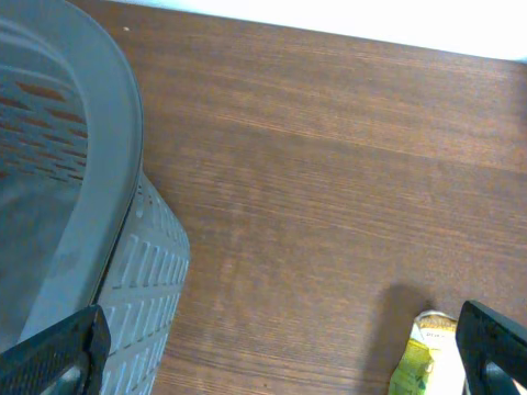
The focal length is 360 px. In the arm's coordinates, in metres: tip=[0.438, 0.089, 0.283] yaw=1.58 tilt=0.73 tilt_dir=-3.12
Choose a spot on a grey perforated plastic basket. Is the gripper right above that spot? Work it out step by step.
Grey perforated plastic basket: at (26, 196)
Spot straight below the gripper: (288, 305)
Offset right in the picture ≈ -0.286 m
Offset up in the picture ≈ 0.110 m
Picture right, in the arm's axes = (cos(yaw), sin(yaw)) = (cos(1.58), sin(1.58)) = (-0.009, 1.000)
Picture up, in the arm's axes = (-sin(yaw), cos(yaw)) = (-1.000, -0.009)
Move = offset right × picture right + offset up × picture up = -0.286 × (-0.009, 1.000) + 0.110 × (-1.000, -0.009) = (-0.107, -0.287) m
Target = tip + move = (0.438, 0.089) + (-0.107, -0.287) = (0.331, -0.198) m
Length of the move = √((-0.107)² + (-0.287)²) = 0.306 m
Lined up (within 0.02 m)? 0.306 ≥ 0.02, so no
